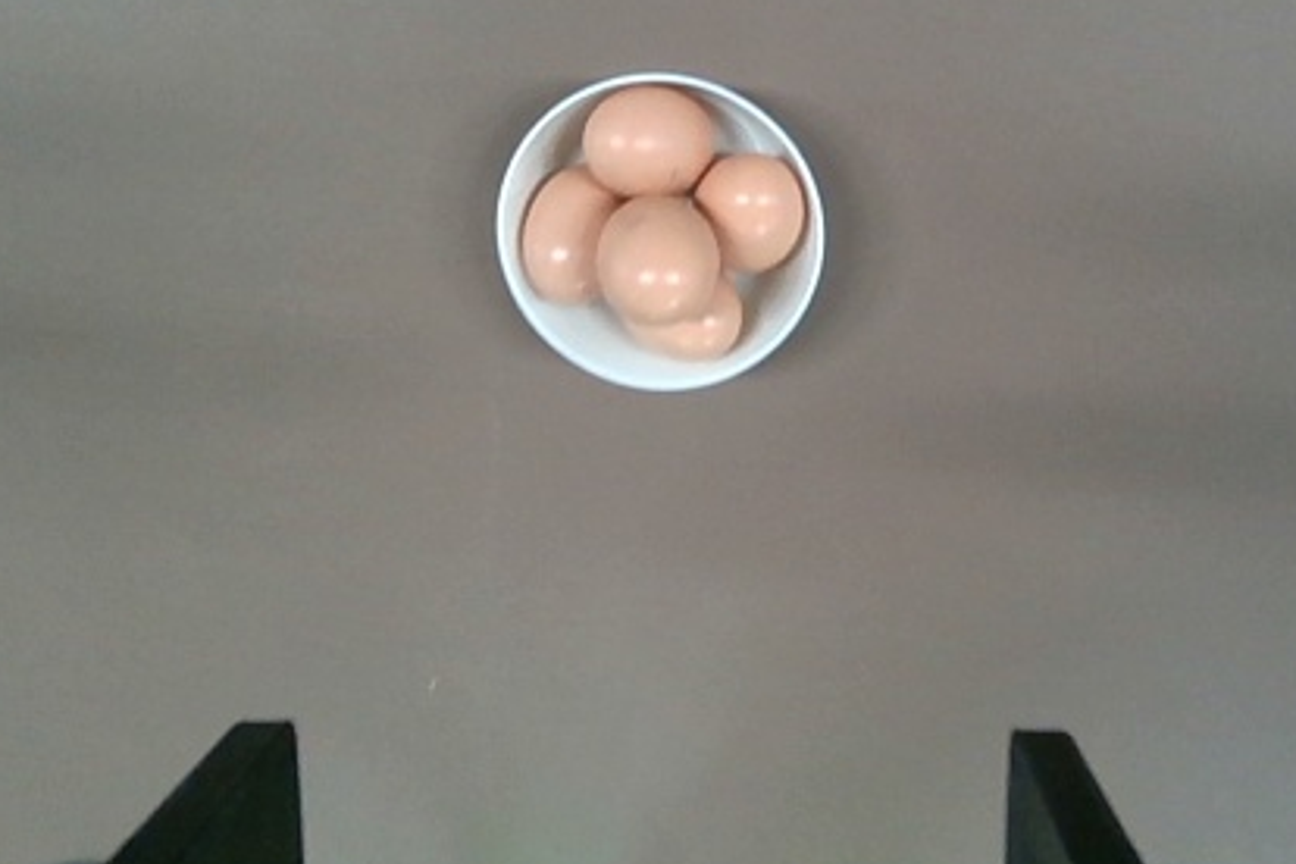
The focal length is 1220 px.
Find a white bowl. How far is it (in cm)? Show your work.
Position in the image: (586, 333)
Edge pixels: (499, 231), (821, 231)
Apparent size = 821 − 499 = 322 px
Real size ≈ 11.8 cm
Depth = focal length × real size ÷ apparent size = 1220 × 11.8 ÷ 322 = 44.7 cm
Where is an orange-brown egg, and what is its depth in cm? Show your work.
Position in the image: (752, 198)
Edge pixels: (732, 158), (778, 260)
Apparent size = √((778 − 732)² + (260 − 158)²) = 112 px
Real size ≈ 4.1 cm
Depth = focal length × real size ÷ apparent size = 1220 × 4.1 ÷ 112 = 44.7 cm
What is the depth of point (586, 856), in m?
0.600
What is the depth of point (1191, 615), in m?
0.533
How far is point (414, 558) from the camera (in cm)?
54.4
